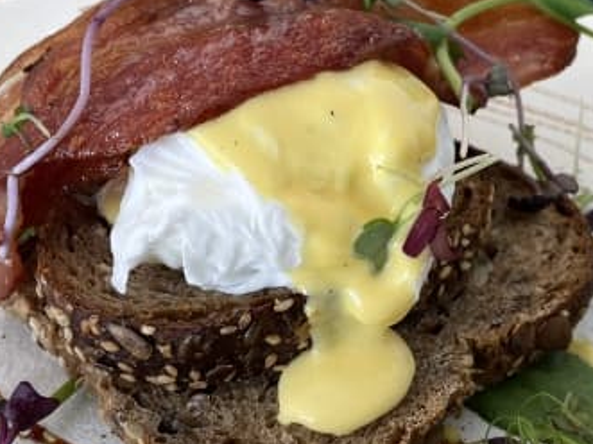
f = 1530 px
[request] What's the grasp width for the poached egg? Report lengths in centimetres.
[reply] 8
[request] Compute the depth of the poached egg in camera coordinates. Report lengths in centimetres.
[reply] 34
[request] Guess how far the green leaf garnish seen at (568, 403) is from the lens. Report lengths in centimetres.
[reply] 35
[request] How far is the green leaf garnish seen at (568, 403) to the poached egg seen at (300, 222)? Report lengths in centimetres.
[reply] 8
